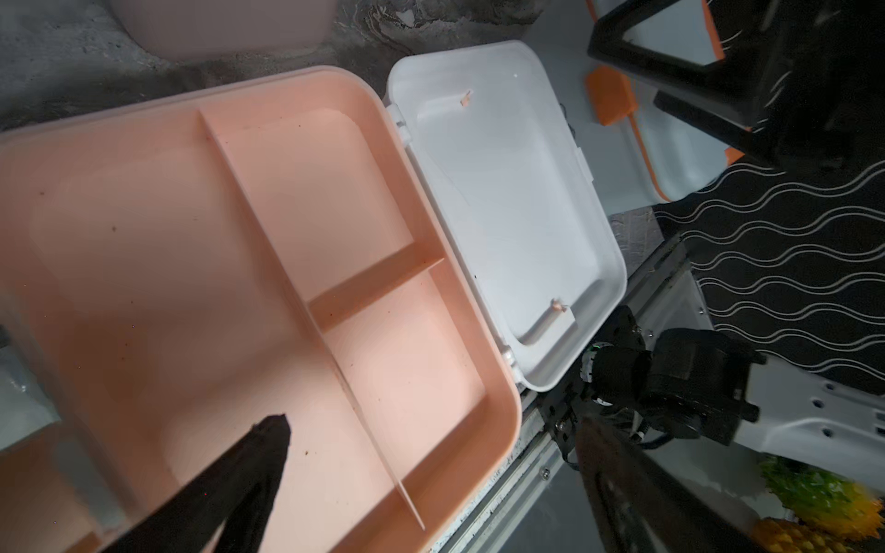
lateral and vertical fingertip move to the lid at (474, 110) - 0.027 m to the right / 0.080 m up
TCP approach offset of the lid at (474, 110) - 0.172 m
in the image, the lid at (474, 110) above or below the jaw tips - above
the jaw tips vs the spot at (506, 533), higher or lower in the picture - higher
